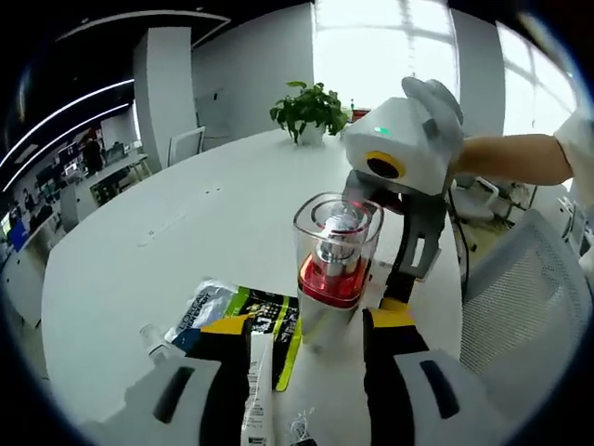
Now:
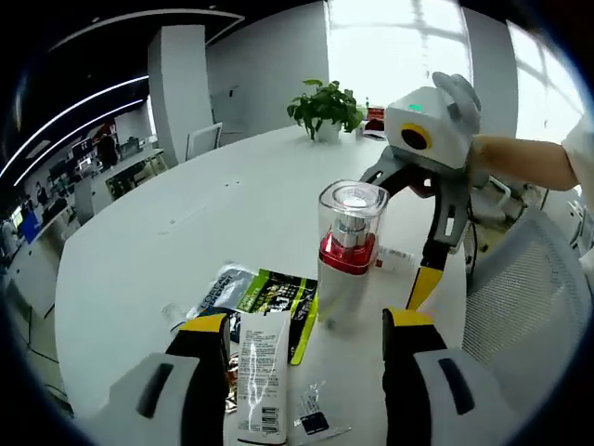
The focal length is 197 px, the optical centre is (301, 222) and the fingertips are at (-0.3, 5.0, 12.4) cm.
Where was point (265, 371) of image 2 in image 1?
[248, 400]
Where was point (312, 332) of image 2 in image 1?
[297, 355]
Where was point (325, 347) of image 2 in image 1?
[312, 372]
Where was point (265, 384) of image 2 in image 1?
[249, 414]
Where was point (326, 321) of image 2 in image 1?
[312, 345]
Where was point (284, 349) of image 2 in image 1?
[268, 375]
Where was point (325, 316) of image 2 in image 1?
[310, 339]
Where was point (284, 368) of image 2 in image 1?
[268, 395]
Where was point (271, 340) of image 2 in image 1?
[253, 367]
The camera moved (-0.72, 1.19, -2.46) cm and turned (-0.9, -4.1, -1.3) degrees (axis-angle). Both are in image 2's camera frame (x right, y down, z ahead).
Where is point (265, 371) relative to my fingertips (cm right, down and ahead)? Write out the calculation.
In image 1: (248, 400)
Lens distortion: too large to triangulate
Estimated depth ≈ 14.2 cm
Right of the camera ≈ -3.3 cm
Down from the camera ≈ 13.8 cm
Offset = (right, down, depth) − fingertips = (-3.3, 13.8, 14.2) − (-0.3, 5.0, 12.4) = (-3.0, 8.8, 1.8) cm
Between the fingers? no
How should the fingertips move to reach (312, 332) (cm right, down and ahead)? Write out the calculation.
In image 1: (297, 355)
Lens distortion: too large to triangulate
Estimated depth ≈ 20.0 cm
Right of the camera ≈ 1.2 cm
Down from the camera ≈ 12.6 cm
Offset = (right, down, depth) − fingertips = (1.2, 12.6, 20.0) − (-0.3, 5.0, 12.4) = (1.5, 7.6, 7.6) cm
Between the fingers? no
